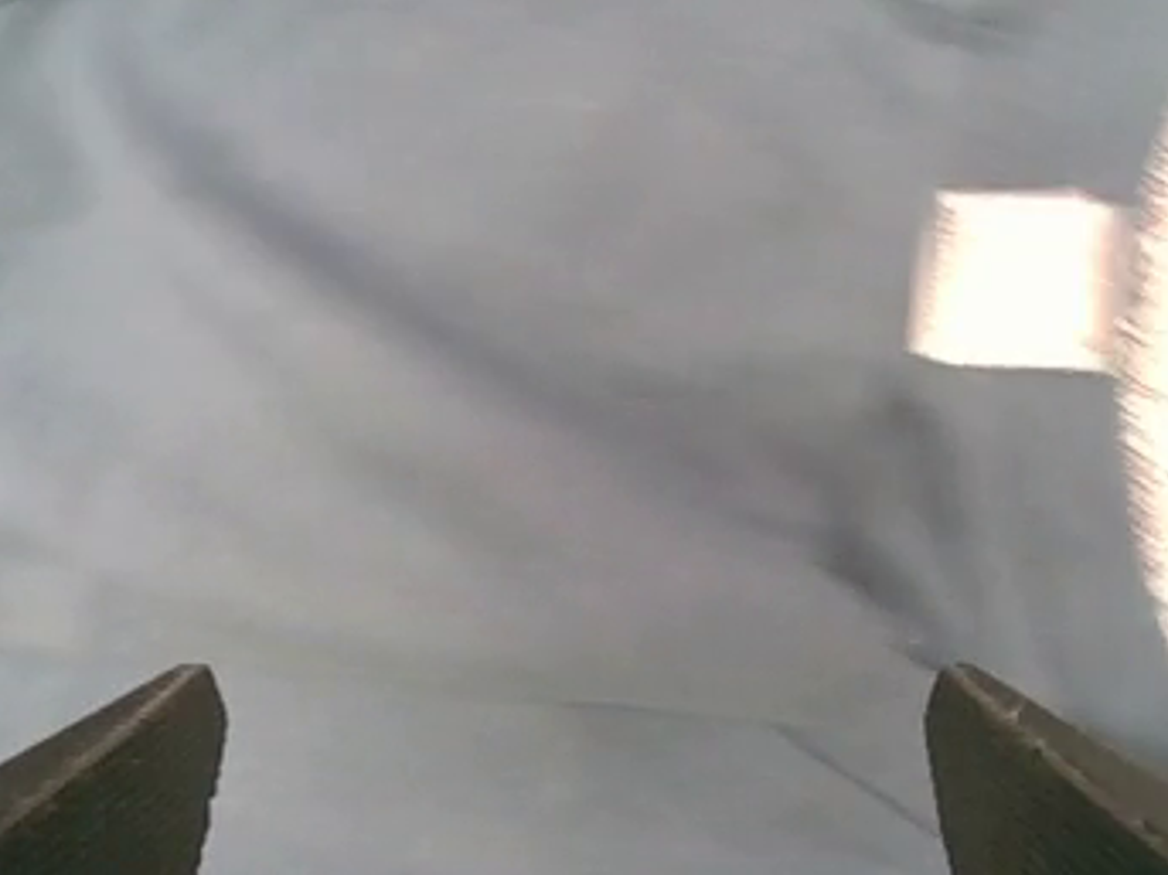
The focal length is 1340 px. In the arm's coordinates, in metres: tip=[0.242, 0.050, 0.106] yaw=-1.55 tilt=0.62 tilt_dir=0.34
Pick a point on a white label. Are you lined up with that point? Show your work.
White label: at (1016, 277)
Going straight down, the gripper lands at: (699, 480)
Gap right in the picture ≈ 0.051 m
Gap up in the picture ≈ 0.037 m
Picture right, in the arm's axes = (cos(yaw), sin(yaw)) = (cos(-1.55), sin(-1.55)) = (0.021, -1.000)
Picture up, in the arm's axes = (-sin(yaw), cos(yaw)) = (1.000, 0.021)
Move = gap right · picture right + gap up · picture up = 0.051 · (0.021, -1.000) + 0.037 · (1.000, 0.021) = (0.038, -0.050) m
Goal = tip + move = (0.242, 0.050) + (0.038, -0.050) = (0.280, 0.000) m
Length of the move = √(0.038² + (-0.050)²) = 0.063 m
Lined up (within 0.02 m)? 0.063 ≥ 0.02, so no
